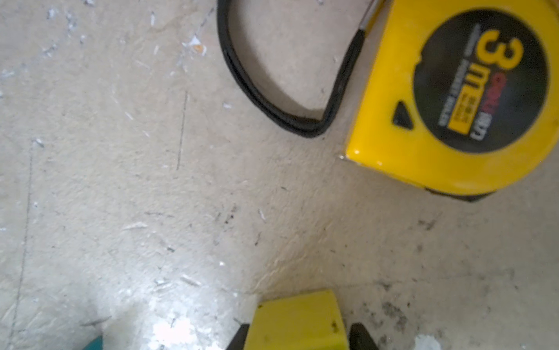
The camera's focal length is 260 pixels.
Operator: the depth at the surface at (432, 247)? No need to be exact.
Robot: Its depth is about 96 millimeters.
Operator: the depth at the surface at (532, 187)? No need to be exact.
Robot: Its depth is about 93 millimeters.
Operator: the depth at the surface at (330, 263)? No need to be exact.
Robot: Its depth is about 98 millimeters.
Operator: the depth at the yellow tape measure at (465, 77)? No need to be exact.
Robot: Its depth is about 69 millimeters.
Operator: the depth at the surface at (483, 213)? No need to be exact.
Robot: Its depth is about 94 millimeters.
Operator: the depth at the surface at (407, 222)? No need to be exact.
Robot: Its depth is about 96 millimeters.
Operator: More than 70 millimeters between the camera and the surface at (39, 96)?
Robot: Yes
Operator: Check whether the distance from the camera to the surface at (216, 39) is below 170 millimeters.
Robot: Yes
